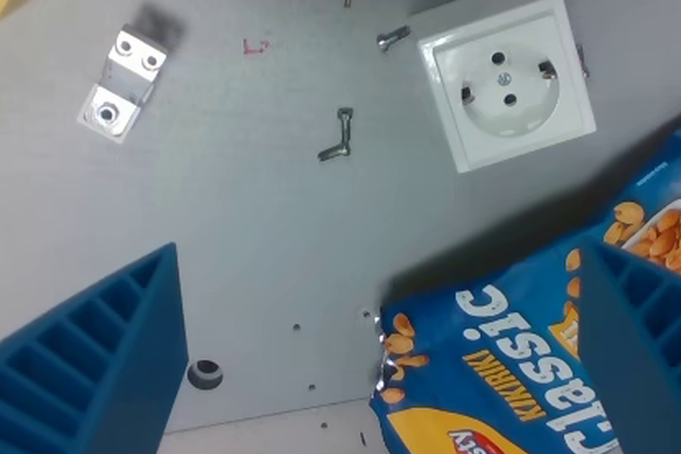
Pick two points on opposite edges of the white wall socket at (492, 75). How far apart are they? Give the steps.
Physical size ≈ 7.6 cm
Edge pixels: (433, 94), (576, 49)
Apparent size = √((576 - 433)² + (94 - 49)²) = 150 px
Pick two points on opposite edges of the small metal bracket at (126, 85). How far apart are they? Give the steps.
Physical size ≈ 2.8 cm
Edge pixels: (102, 74), (149, 96)
Apparent size = √((149 - 102)² + (96 - 74)²) = 52 px
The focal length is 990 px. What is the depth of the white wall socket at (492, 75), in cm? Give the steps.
Depth = focal length × physical size / apparent size = 990 × 7.6 / 150 = 50.2 cm
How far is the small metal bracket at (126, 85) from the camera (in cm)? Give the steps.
Depth = focal length × physical size / apparent size = 990 × 2.8 / 52 = 53.3 cm
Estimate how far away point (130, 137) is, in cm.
59.6
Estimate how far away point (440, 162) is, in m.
0.604
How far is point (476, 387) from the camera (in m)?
0.610
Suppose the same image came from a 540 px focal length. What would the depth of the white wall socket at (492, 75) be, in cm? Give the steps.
Depth = focal length × physical size / apparent size = 540 × 7.6 / 150 = 27.4 cm
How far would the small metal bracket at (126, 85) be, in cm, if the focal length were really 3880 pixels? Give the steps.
Depth = focal length × physical size / apparent size = 3880 × 2.8 / 52 = 208.9 cm
